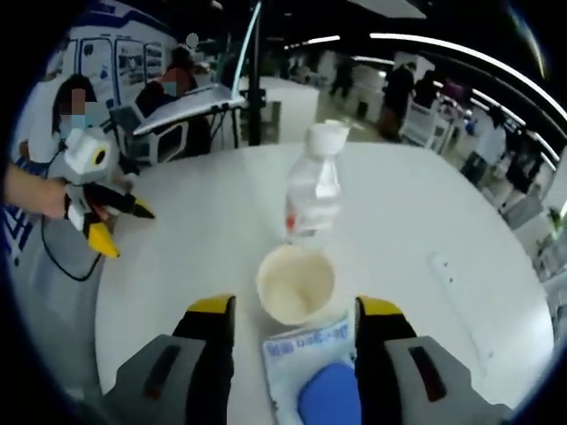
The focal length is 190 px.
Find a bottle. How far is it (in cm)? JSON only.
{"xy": [314, 183], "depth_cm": 16.0}
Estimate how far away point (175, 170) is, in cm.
39.8
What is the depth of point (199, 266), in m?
0.234
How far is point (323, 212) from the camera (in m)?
0.176
